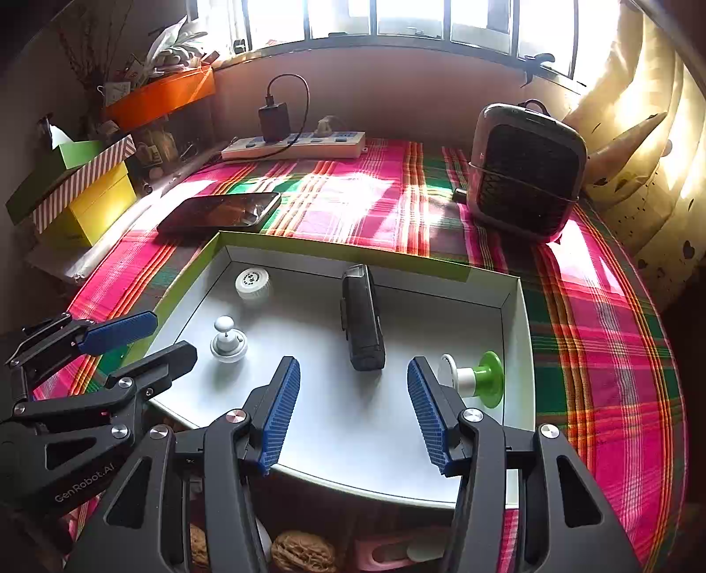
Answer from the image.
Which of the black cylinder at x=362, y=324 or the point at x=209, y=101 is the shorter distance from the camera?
The black cylinder at x=362, y=324 sits closer.
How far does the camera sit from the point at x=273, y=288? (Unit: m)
About 0.211 metres from the camera.
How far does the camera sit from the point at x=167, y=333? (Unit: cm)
The depth is 16.8 centimetres.
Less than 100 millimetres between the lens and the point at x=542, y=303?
No
